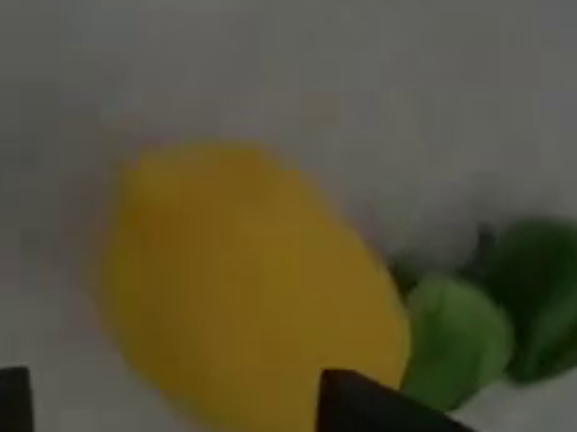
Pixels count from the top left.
For this image, is point (353, 206) less than 37 centimeters away from the camera? Write 1 for yes and 0 for no. 1
what depth is point (183, 126) at
In centimetres, please. 15.2 centimeters
Does point (550, 101) or point (33, 193) sit farther from the camera? point (550, 101)
Estimate how far from the lens point (96, 313) is. In centimetres, please. 15.5 centimeters
Guess how far point (310, 73) is from the lens. In centimetres, please. 16.0 centimeters
From the camera's point of view, is point (68, 193) more than 30 centimeters away? Write 1 for yes and 0 for no. 0
